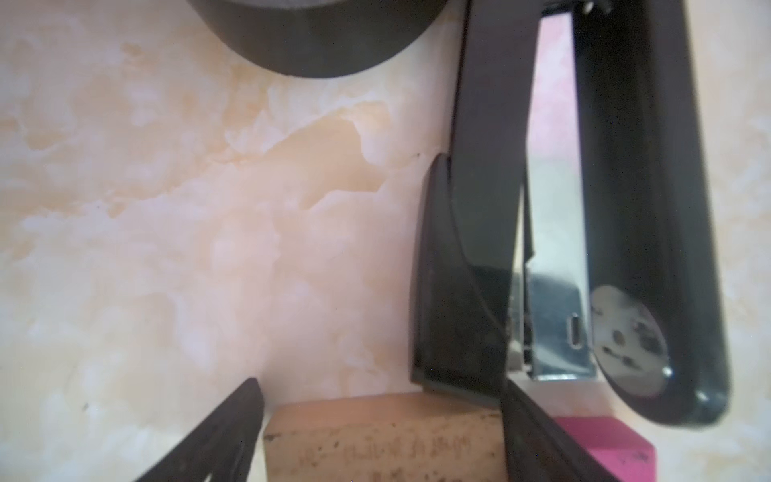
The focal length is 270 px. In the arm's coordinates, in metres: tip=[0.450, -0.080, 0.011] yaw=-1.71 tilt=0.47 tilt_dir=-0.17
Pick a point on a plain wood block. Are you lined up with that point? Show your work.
Plain wood block: pixel (384, 438)
Where the gripper would land: (377, 391)
Offset right in the image ≈ 0.002 m
Offset up in the image ≈ -0.007 m
Image right, in the arm's axes = (cos(yaw), sin(yaw)) = (cos(-1.71), sin(-1.71)) = (-0.139, -0.990)
Image up, in the arm's axes = (-sin(yaw), cos(yaw)) = (0.990, -0.139)
Move = offset right * image right + offset up * image up = 0.002 * (-0.139, -0.990) + (-0.007) * (0.990, -0.139) = (-0.007, -0.001) m
Target = tip + move = (0.450, -0.080) + (-0.007, -0.001) = (0.443, -0.081) m
Length of the move = sqrt((-0.007)^2 + (-0.001)^2) = 0.007 m
Lined up (within 0.02 m)? 0.007 < 0.02, so yes
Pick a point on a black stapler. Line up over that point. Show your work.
Black stapler: pixel (625, 209)
Where the gripper would land: (377, 391)
Offset right in the image ≈ 0.062 m
Offset up in the image ≈ 0.058 m
Image right, in the arm's axes = (cos(yaw), sin(yaw)) = (cos(-1.71), sin(-1.71)) = (-0.139, -0.990)
Image up, in the arm's axes = (-sin(yaw), cos(yaw)) = (0.990, -0.139)
Move = offset right * image right + offset up * image up = 0.062 * (-0.139, -0.990) + 0.058 * (0.990, -0.139) = (0.049, -0.069) m
Target = tip + move = (0.450, -0.080) + (0.049, -0.069) = (0.499, -0.149) m
Length of the move = sqrt(0.049^2 + (-0.069)^2) = 0.085 m
Lined up to begin with (within 0.02 m)? 0.085 >= 0.02, so no
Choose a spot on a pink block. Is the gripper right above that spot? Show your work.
Pink block: pixel (604, 442)
Where the gripper would land: (377, 391)
Offset right in the image ≈ 0.071 m
Offset up in the image ≈ -0.009 m
Image right, in the arm's axes = (cos(yaw), sin(yaw)) = (cos(-1.71), sin(-1.71)) = (-0.139, -0.990)
Image up, in the arm's axes = (-sin(yaw), cos(yaw)) = (0.990, -0.139)
Move = offset right * image right + offset up * image up = 0.071 * (-0.139, -0.990) + (-0.009) * (0.990, -0.139) = (-0.019, -0.069) m
Target = tip + move = (0.450, -0.080) + (-0.019, -0.069) = (0.431, -0.149) m
Length of the move = sqrt((-0.019)^2 + (-0.069)^2) = 0.072 m
Lined up (within 0.02 m)? 0.072 >= 0.02, so no
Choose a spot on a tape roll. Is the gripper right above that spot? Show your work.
Tape roll: pixel (317, 37)
Where the gripper would land: (377, 391)
Offset right in the image ≈ -0.018 m
Offset up in the image ≈ 0.106 m
Image right, in the arm's axes = (cos(yaw), sin(yaw)) = (cos(-1.71), sin(-1.71)) = (-0.139, -0.990)
Image up, in the arm's axes = (-sin(yaw), cos(yaw)) = (0.990, -0.139)
Move = offset right * image right + offset up * image up = -0.018 * (-0.139, -0.990) + 0.106 * (0.990, -0.139) = (0.107, 0.003) m
Target = tip + move = (0.450, -0.080) + (0.107, 0.003) = (0.557, -0.077) m
Length of the move = sqrt(0.107^2 + 0.003^2) = 0.107 m
Lined up (within 0.02 m)? 0.107 >= 0.02, so no
